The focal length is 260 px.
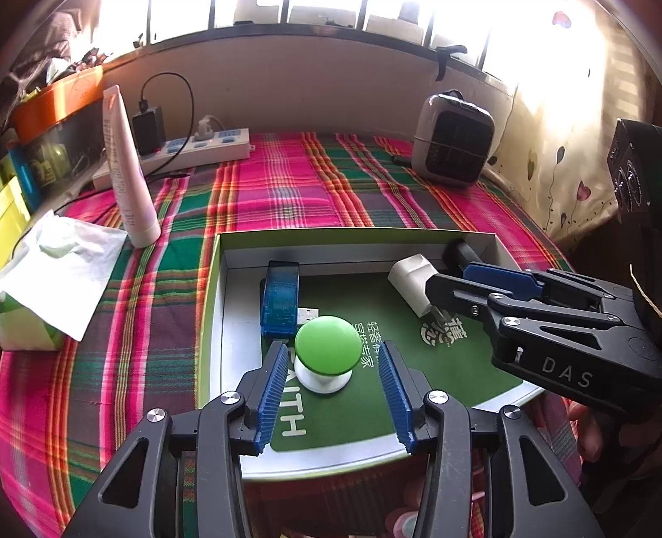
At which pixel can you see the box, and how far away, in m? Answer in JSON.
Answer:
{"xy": [217, 290], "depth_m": 0.149}

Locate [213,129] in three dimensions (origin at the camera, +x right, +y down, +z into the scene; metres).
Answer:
(-0.189, -0.228, 0.345)

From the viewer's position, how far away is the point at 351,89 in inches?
16.16

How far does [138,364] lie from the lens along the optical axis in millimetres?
125

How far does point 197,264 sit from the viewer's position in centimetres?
18.5

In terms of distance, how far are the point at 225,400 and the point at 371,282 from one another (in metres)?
0.143

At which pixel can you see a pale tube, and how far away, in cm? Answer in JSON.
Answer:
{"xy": [127, 173], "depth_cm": 14.1}

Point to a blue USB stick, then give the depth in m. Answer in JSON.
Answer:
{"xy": [281, 298], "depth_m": 0.155}

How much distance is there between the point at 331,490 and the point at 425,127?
1.281ft

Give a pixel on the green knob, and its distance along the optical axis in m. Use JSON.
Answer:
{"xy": [328, 342], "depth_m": 0.123}

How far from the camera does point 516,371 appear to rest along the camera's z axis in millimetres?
69

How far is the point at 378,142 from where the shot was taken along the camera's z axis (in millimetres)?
440

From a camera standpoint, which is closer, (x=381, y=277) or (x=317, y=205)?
(x=381, y=277)

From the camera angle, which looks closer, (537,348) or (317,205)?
(537,348)

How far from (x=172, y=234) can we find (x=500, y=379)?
301 mm

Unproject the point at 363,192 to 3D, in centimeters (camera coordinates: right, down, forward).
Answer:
(3.8, -9.0, 29.3)

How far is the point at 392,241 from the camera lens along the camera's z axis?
0.195 m

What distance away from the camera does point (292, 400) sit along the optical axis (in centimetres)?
12.8

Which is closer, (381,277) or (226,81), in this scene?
(381,277)

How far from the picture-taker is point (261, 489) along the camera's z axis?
9.2 cm

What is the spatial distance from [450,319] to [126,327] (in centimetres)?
24.3
